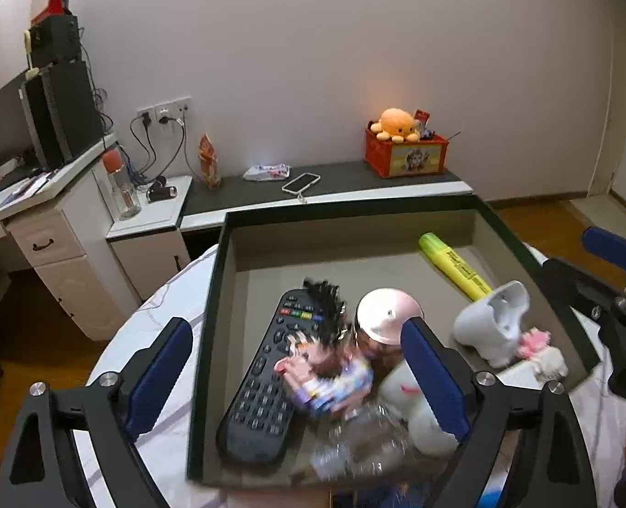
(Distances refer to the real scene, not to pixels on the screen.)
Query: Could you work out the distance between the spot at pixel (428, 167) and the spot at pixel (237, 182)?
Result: 82.1 cm.
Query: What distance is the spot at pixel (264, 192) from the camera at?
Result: 104.0 cm.
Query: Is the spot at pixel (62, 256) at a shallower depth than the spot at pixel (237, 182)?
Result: Yes.
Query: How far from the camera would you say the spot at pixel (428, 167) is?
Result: 111.4 cm.
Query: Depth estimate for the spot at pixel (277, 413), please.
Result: 15.7 cm.
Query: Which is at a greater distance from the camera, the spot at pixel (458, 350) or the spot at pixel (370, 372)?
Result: The spot at pixel (458, 350).
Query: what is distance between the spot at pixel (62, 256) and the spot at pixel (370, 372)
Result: 97.9 cm.
